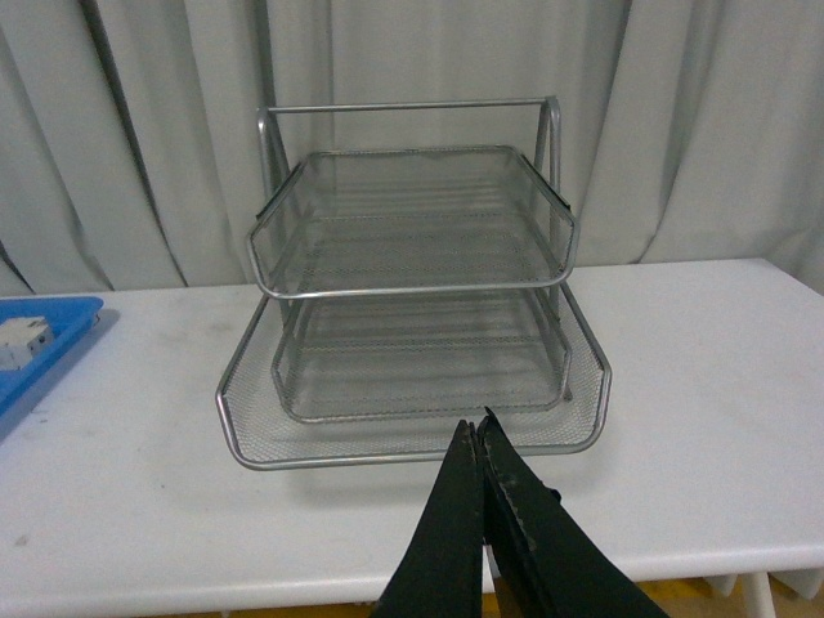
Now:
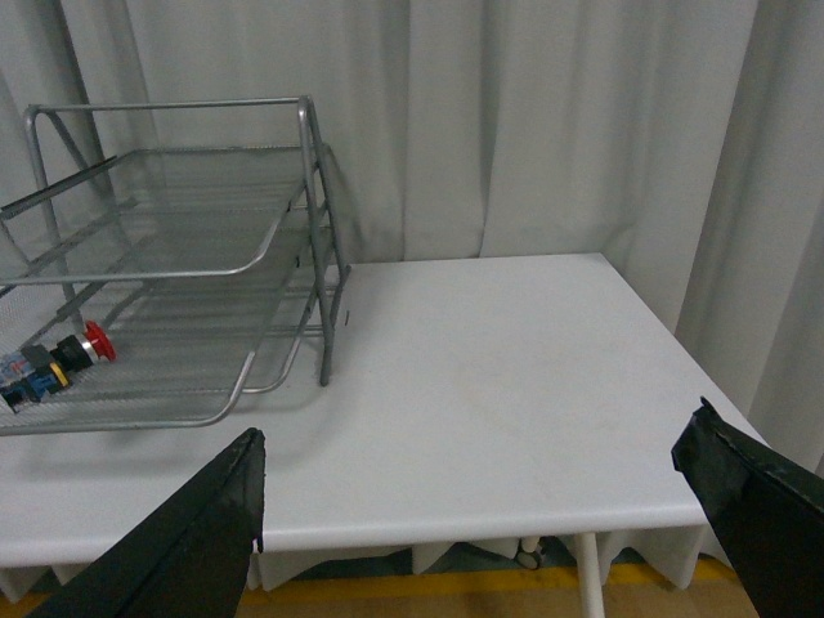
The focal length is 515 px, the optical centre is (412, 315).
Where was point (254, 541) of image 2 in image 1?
on the gripper
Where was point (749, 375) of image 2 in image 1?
hidden
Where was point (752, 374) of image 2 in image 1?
hidden
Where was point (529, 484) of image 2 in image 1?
hidden
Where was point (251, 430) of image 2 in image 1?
on the gripper
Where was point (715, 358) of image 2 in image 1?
hidden
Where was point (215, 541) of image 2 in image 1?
on the gripper
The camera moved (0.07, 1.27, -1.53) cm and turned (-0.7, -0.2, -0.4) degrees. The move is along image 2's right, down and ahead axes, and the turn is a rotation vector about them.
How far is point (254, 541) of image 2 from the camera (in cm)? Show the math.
Same point in image 1: it moves with the camera, so can't triangulate
Depth ~ 9.4 cm
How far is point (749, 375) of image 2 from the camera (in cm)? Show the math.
Same point in image 1: hidden, so can't triangulate
Depth ~ 81.3 cm
